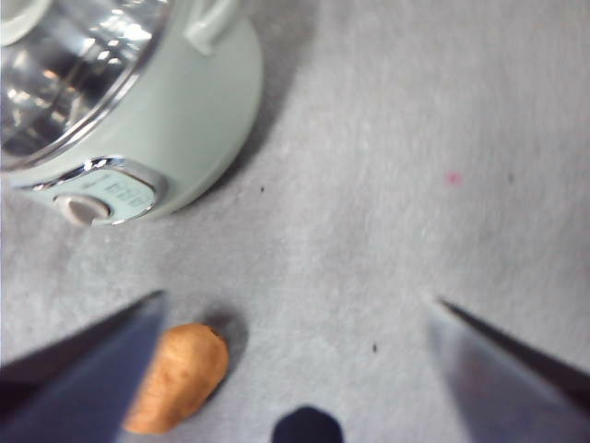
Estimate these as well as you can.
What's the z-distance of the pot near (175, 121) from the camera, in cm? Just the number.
30.7
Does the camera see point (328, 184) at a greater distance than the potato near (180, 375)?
Yes.
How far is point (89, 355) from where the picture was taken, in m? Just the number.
0.087
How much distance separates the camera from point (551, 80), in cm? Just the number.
29.6
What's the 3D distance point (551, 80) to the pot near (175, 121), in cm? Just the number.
27.2
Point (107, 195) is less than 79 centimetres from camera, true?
Yes.
